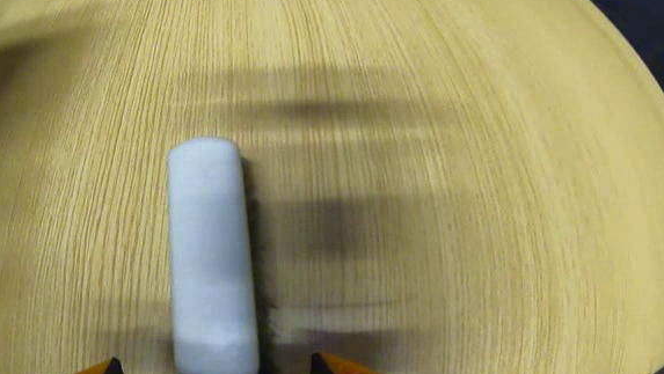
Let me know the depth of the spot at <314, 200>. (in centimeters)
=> 18.4
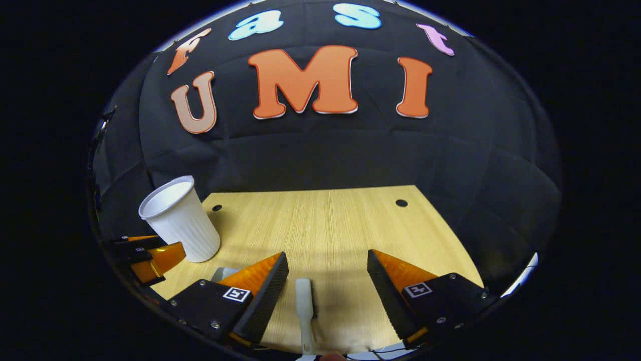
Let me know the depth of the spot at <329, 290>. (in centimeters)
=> 25.9
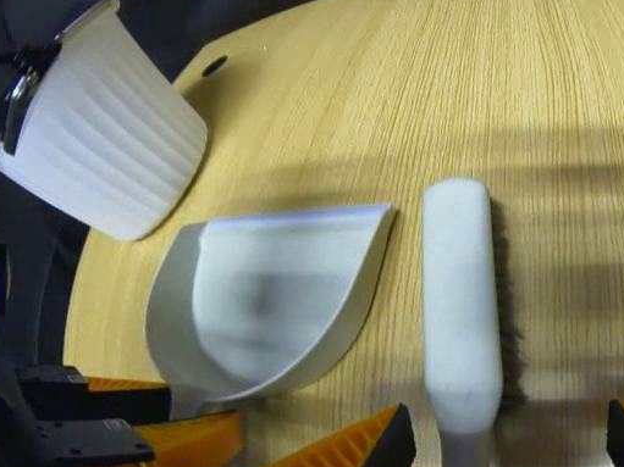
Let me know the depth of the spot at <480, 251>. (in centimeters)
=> 14.4
